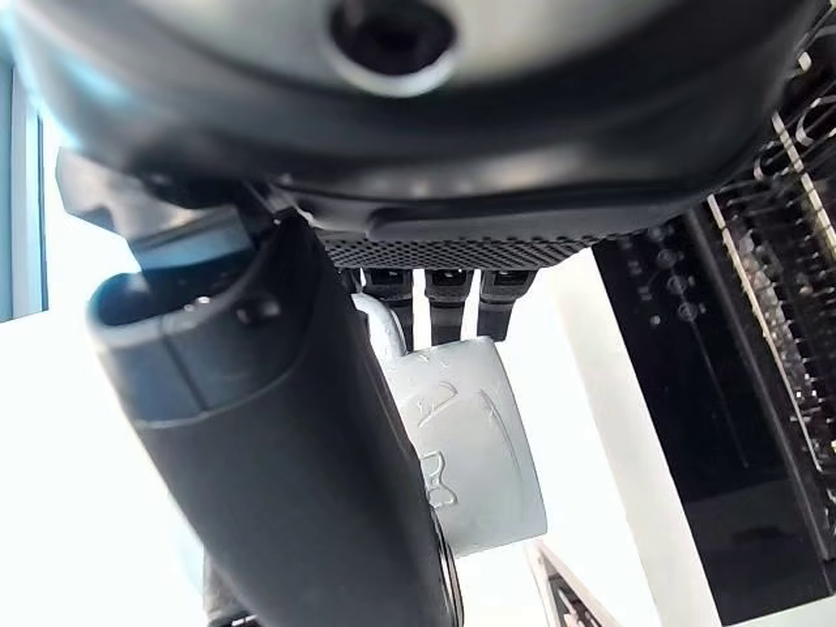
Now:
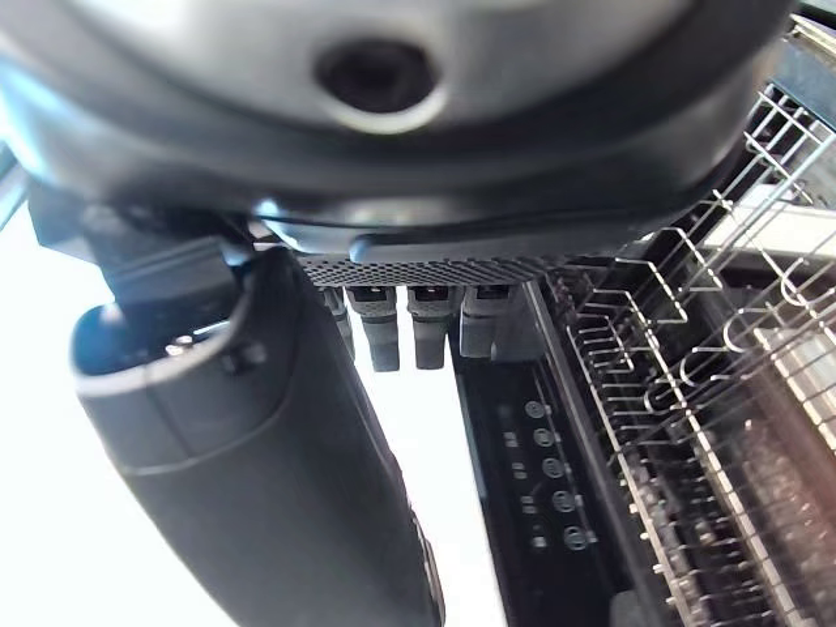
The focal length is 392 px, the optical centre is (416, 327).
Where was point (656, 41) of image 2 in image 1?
on the gripper
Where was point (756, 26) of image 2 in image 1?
on the gripper
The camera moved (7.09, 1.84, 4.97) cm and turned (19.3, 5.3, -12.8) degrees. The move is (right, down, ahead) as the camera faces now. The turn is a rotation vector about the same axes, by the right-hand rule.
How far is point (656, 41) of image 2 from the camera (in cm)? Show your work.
Same point in image 1: it moves with the camera, so can't triangulate
Estimated depth ≈ 4.0 cm
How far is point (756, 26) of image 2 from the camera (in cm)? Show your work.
Same point in image 1: it moves with the camera, so can't triangulate
Estimated depth ≈ 4.2 cm
